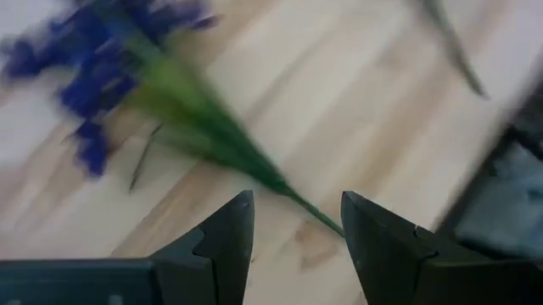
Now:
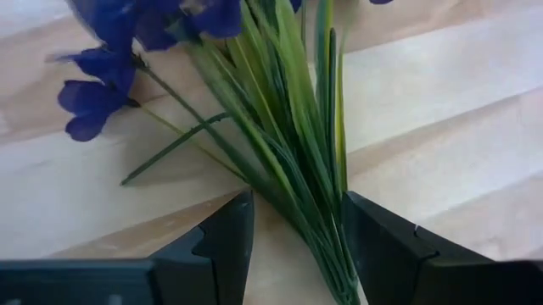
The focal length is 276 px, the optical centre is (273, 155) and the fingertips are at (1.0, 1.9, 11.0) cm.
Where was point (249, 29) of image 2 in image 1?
[146, 80]
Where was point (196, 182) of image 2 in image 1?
[173, 170]
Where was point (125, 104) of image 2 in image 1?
[110, 149]
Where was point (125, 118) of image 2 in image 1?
[114, 157]
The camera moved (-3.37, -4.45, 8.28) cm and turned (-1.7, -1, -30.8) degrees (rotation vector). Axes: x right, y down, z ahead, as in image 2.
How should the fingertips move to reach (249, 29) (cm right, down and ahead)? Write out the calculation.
Same point in image 1: (146, 80)
Lens distortion: small
Corrected for the turn = (146, 80) rotated by (1.7, 1, 30.8) degrees = (209, 18)
Parallax in x = 209 - 249 = -40 px
Pixels from centre = 209 - 273 = -64 px
Depth = (focal length · move right - pixels from centre · move ahead) / parallax = (276 · (-3.37) - (-64) · 8.28) / (-40) = (-930.12 - (-529.92)) / (-40) = -400.2 / (-40) = 10.0 cm
Right of the camera = (x - centre x) · depth / focal length = (249 - 273) · 10.0 / 276 = -0.9 cm
Down from the camera = (y - centre y) · depth / focal length = (29 - 155) · 10.0 / 276 = -4.6 cm
Offset = (right, down, depth) - fingertips = (-0.9, -4.6, 10.0) - (1.0, 1.9, 11.0) = (-1.9, -6.5, -1.0) cm
If I closed now, would that point be between the fingertips? no
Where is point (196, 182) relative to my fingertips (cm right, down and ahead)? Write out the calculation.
Same point in image 1: (173, 170)
Lens distortion: small
Corrected for the turn = (173, 170) rotated by (1.7, 1, 30.8) degrees = (187, 110)
Parallax in y = 110 - 182 = -72 px
Pixels from centre = 110 - 155 = -45 px
Depth = (focal length · move down - pixels from centre · move ahead) / parallax = (276 · (-4.45) - (-45) · 8.28) / (-72) = (-1228.2 - (-372.6)) / (-72) = -855.6 / (-72) = 11.9 cm
Right of the camera = (x - centre x) · depth / focal length = (196 - 273) · 11.9 / 276 = -3.3 cm
Down from the camera = (y - centre y) · depth / focal length = (182 - 155) · 11.9 / 276 = 1.2 cm
Offset = (right, down, depth) - fingertips = (-3.3, 1.2, 11.9) - (1.0, 1.9, 11.0) = (-4.3, -0.7, 0.9) cm
If I closed now, would that point be between the fingertips? maybe
